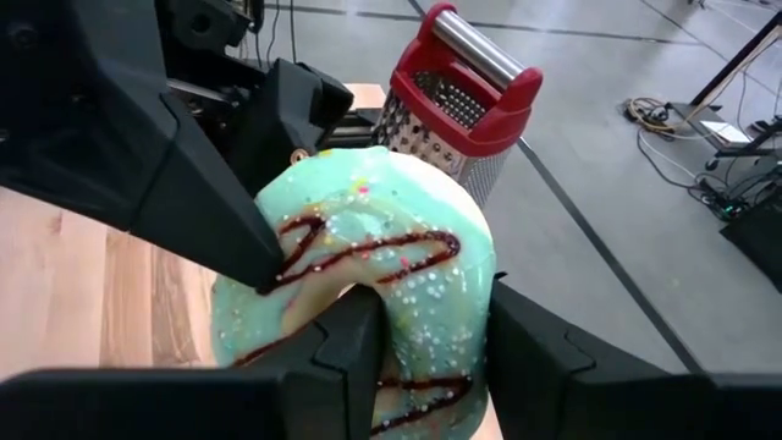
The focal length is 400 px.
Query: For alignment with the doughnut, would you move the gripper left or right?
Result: left
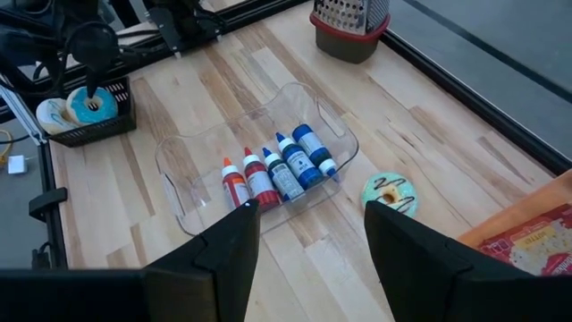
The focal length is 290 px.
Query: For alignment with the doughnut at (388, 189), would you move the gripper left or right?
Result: right
